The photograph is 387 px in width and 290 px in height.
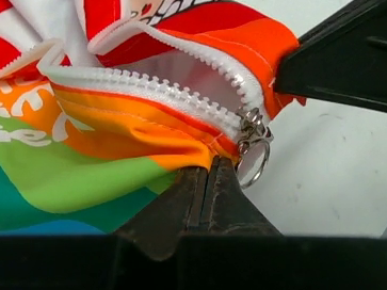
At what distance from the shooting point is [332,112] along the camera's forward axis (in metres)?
0.48

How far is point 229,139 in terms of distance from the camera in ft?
0.46

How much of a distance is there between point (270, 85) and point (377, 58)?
0.04 meters

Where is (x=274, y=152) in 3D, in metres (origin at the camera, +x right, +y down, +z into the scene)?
(0.083, 0.008, 0.425)

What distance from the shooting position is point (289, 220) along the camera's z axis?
1.328ft

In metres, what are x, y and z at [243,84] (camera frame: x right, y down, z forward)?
(0.017, -0.020, 0.139)

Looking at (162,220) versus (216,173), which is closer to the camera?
(162,220)

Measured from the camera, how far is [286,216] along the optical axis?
1.328 feet

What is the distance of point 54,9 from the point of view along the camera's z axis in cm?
34.9

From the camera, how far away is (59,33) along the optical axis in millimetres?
345

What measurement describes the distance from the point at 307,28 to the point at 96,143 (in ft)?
1.40

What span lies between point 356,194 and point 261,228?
16.18 inches

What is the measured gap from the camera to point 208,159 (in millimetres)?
132

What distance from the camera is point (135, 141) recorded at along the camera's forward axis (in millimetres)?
143

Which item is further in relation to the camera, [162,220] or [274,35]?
[274,35]

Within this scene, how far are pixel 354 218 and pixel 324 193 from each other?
0.04m

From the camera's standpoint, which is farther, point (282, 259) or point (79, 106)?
point (79, 106)
